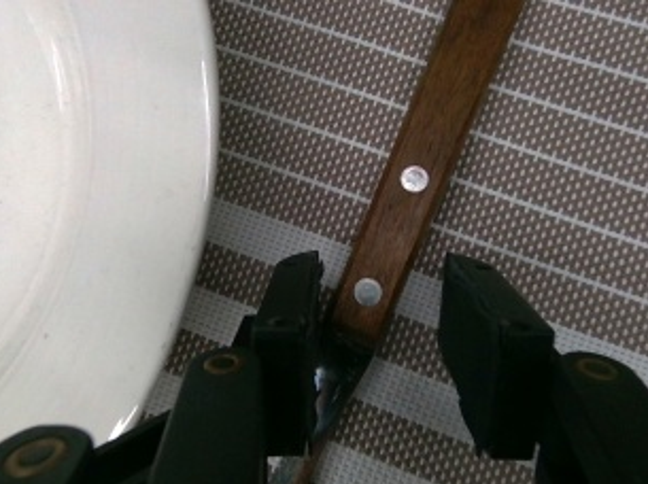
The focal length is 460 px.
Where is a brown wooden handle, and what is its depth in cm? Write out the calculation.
Location: (476, 26)
Opposite edges: (392, 152), (449, 175)
Span in pixels = sqrt((449 - 392)**2 + (175 - 152)**2) = 61 px
True span ~ 1.2 cm
Distance from the camera = focal length * true span / span in pixels = 460 * 1.2 / 61 = 9.0 cm
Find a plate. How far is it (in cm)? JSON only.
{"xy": [52, 94], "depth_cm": 11.4}
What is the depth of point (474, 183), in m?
0.114
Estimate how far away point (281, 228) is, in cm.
11.7
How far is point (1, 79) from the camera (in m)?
0.117
